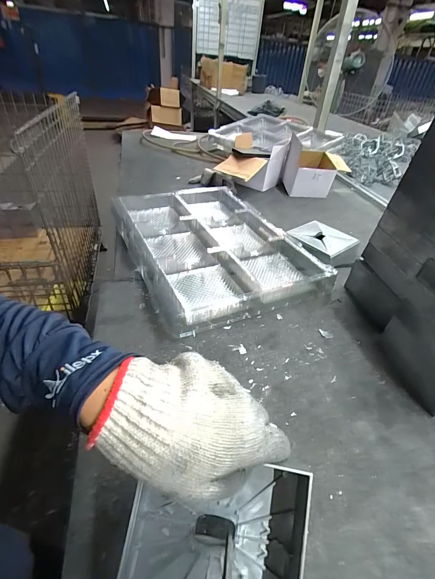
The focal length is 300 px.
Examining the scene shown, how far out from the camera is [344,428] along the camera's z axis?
37.7cm

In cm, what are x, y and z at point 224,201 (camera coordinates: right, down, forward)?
(1.9, -24.9, 84.5)

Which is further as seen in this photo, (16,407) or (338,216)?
(338,216)

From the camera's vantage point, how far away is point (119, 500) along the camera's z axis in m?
0.298

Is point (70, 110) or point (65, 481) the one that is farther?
point (70, 110)

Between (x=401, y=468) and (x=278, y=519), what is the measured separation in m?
0.184

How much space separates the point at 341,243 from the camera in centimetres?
66.9

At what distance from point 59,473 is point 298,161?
1286mm

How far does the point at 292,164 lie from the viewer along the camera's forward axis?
97.5cm

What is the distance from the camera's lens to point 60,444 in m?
1.047

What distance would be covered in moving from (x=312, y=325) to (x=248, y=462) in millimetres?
345

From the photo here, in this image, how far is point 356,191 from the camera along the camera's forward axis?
3.347ft

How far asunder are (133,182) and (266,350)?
2.883 ft

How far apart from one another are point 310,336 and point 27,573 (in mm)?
462

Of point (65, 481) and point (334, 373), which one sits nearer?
point (334, 373)

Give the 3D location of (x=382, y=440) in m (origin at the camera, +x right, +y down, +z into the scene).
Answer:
(0.204, 0.186, 0.370)

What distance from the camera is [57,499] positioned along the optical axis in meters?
0.928

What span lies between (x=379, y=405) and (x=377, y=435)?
1.80 inches

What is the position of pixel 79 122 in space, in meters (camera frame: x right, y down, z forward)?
(-0.751, -0.913, 1.638)

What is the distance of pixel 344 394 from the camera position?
0.416 meters

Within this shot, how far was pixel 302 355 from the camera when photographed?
46.3 centimetres

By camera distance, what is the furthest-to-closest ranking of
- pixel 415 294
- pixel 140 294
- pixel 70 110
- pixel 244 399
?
pixel 70 110 → pixel 140 294 → pixel 415 294 → pixel 244 399

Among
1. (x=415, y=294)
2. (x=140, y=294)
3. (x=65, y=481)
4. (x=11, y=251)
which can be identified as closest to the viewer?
(x=415, y=294)
